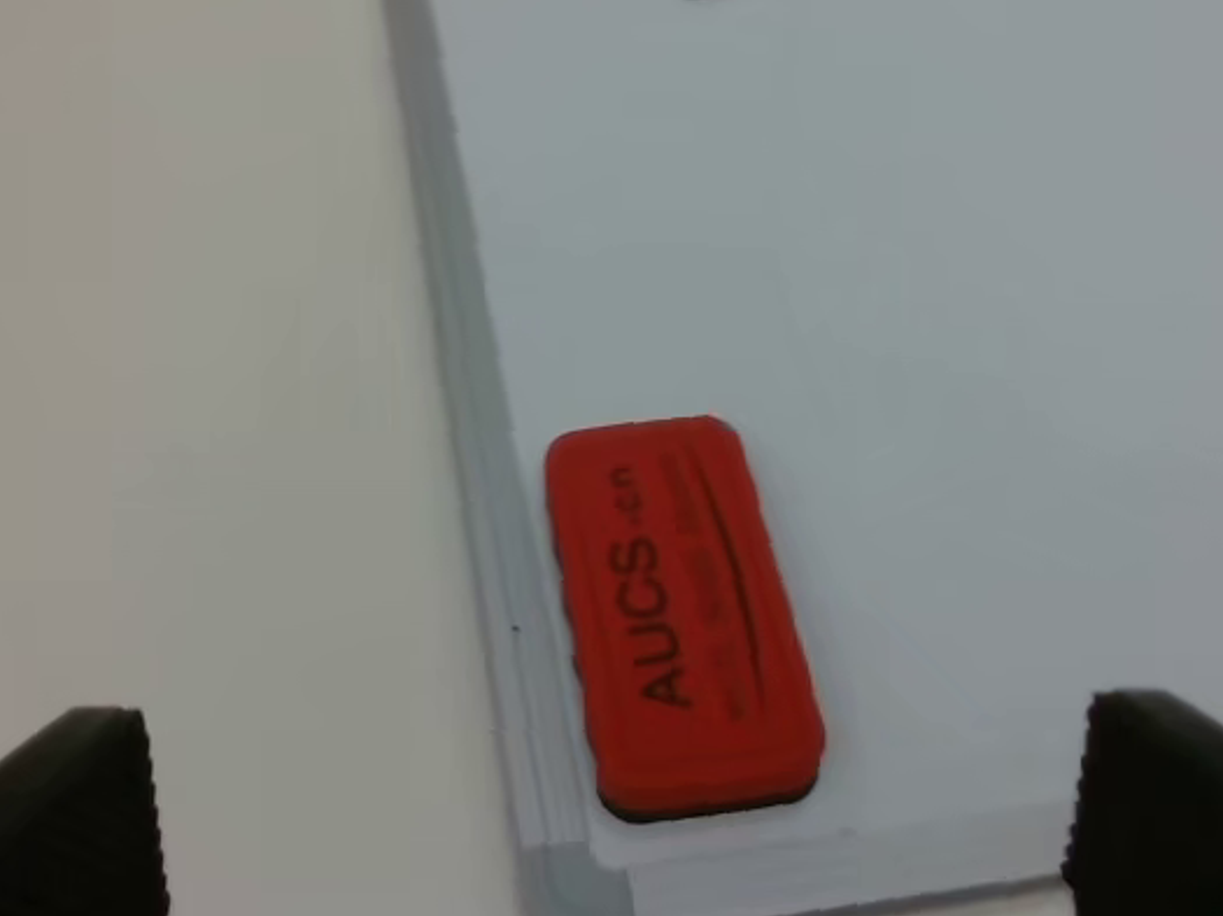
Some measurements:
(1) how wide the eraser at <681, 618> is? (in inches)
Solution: It measures about 2.3 inches.
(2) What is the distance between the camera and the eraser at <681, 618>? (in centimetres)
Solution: The camera is 37.4 centimetres from the eraser at <681, 618>.
